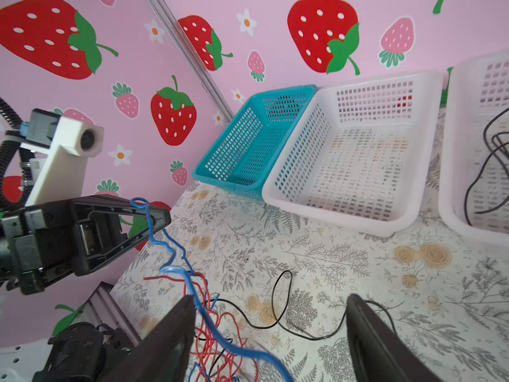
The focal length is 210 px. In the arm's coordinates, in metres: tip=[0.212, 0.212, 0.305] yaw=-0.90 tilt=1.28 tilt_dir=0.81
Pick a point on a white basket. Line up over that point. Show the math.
White basket: at (350, 170)
Going straight down, the gripper lands at: (362, 377)
Error right in the picture ≈ 0.075 m (as if seen from straight overhead; perspective puts the point's pixel left of the landing spot)
Error up in the picture ≈ 0.335 m
Picture right, in the arm's axes = (cos(yaw), sin(yaw)) = (cos(-0.90), sin(-0.90)) = (0.622, -0.783)
Picture up, in the arm's axes = (-sin(yaw), cos(yaw)) = (0.783, 0.622)
Move = error right × picture right + error up × picture up = 0.075 × (0.622, -0.783) + 0.335 × (0.783, 0.622) = (0.309, 0.150) m
New position = tip + move = (0.212, 0.212) + (0.309, 0.150) = (0.521, 0.362) m
Length of the move = √(0.309² + 0.150²) = 0.343 m
Lined up already (within 0.02 m)? 0.343 ≥ 0.02, so no
